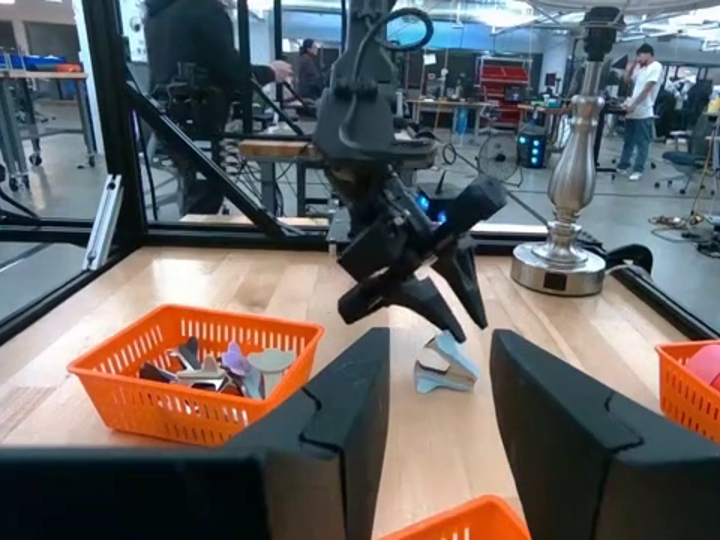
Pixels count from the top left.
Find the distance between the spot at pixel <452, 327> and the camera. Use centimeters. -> Roughly 44.3 cm.
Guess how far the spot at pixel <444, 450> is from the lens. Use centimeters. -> I'd say 35.5 cm.
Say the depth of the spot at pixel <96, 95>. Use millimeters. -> Maybe 710 mm.
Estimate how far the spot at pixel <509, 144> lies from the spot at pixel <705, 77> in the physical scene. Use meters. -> About 1.771 m, straight-line.
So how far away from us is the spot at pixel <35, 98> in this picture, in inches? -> I'd estimate 172.0 in.
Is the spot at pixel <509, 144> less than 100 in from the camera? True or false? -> false
